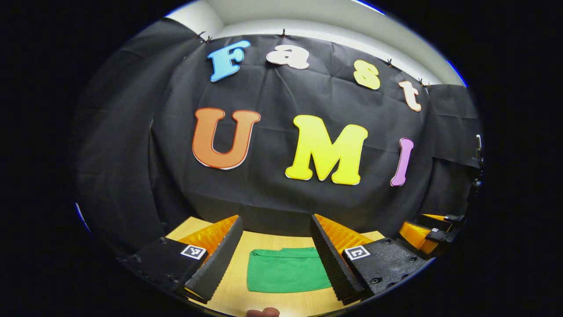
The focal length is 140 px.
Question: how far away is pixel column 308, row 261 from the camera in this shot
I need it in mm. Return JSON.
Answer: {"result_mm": 400}

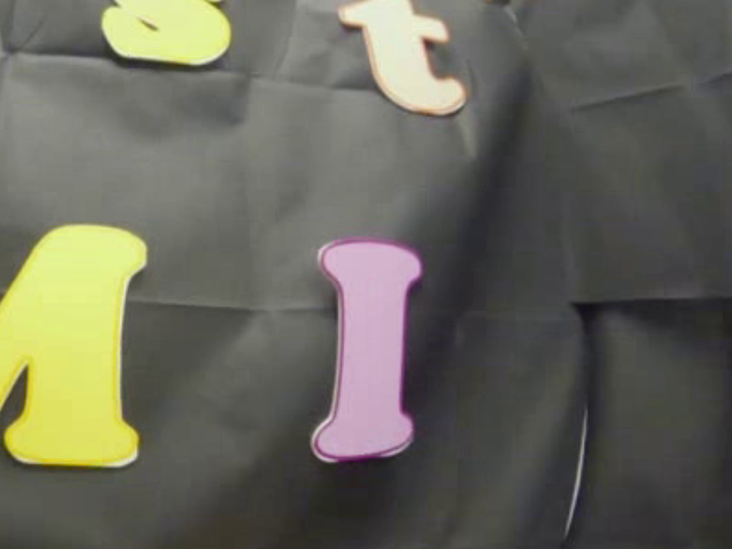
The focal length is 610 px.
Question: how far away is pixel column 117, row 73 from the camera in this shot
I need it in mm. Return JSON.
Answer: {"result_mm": 715}

